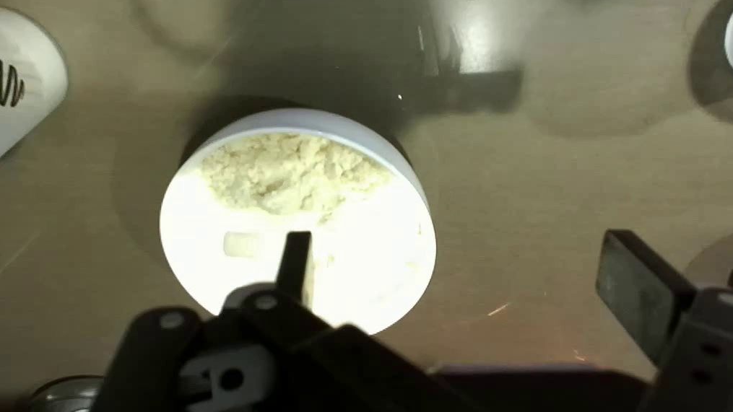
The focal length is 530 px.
how far away is the bowl @ (335, 122) from the camera in this shot
Measure in cm. Format: JSON
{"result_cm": 28.7}
Depth-wise, which is further back, the spot at (159, 104) or the spot at (281, 198)? Format: JSON
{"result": "spot at (159, 104)"}
Where along the depth axis is the spot at (234, 128), counting from the camera in cm? Format: JSON
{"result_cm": 29.1}
So how far away from us is the spot at (169, 215) in this picture in cm? Format: JSON
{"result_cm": 30.7}
Looking at this photo, what's the depth of the spot at (651, 162) in cm? Format: JSON
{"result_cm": 34.7}
does the spot at (712, 334) sit further than 4 centimetres away from the lens
Format: JSON
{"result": true}
Less than 50 centimetres between the lens and the spot at (337, 111)? Format: JSON
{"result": true}
